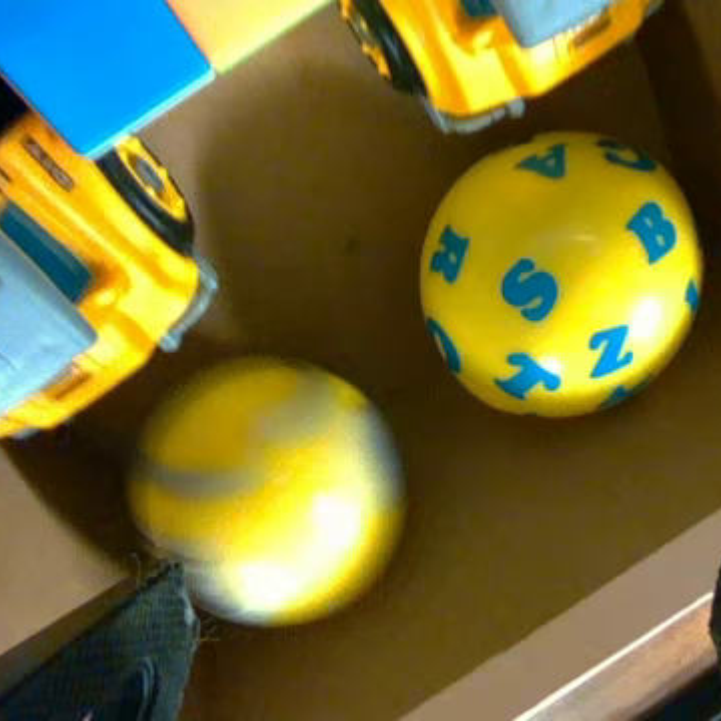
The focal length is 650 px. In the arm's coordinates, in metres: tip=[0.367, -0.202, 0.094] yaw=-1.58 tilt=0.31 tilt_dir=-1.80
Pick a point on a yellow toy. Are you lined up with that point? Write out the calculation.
Yellow toy: pixel (561, 257)
Going straight down, the gripper lands at: (345, 309)
Error right in the image ≈ 0.036 m
Error up in the image ≈ 0.031 m
Image right, in the arm's axes = (cos(yaw), sin(yaw)) = (cos(-1.58), sin(-1.58)) = (-0.009, -1.000)
Image up, in the arm's axes = (-sin(yaw), cos(yaw)) = (1.000, -0.009)
Move = error right × image right + error up × image up = 0.036 × (-0.009, -1.000) + 0.031 × (1.000, -0.009) = (0.031, -0.036) m
New position = tip + move = (0.367, -0.202) + (0.031, -0.036) = (0.398, -0.238) m
Length of the move = √(0.031² + (-0.036)²) = 0.048 m
Lined up (within 0.02 m)? 0.048 ≥ 0.02, so no
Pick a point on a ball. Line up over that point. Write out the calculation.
Ball: pixel (267, 487)
Going straight down, the gripper lands at: (345, 309)
Error right in the image ≈ -0.025 m
Error up in the image ≈ -0.013 m
Image right, in the arm's axes = (cos(yaw), sin(yaw)) = (cos(-1.58), sin(-1.58)) = (-0.009, -1.000)
Image up, in the arm's axes = (-sin(yaw), cos(yaw)) = (1.000, -0.009)
Move = error right × image right + error up × image up = -0.025 × (-0.009, -1.000) + (-0.013) × (1.000, -0.009) = (-0.013, 0.025) m
New position = tip + move = (0.367, -0.202) + (-0.013, 0.025) = (0.354, -0.177) m
Length of the move = √((-0.013)² + 0.025²) = 0.028 m
Lined up to begin with (within 0.02 m)? 0.028 ≥ 0.02, so no
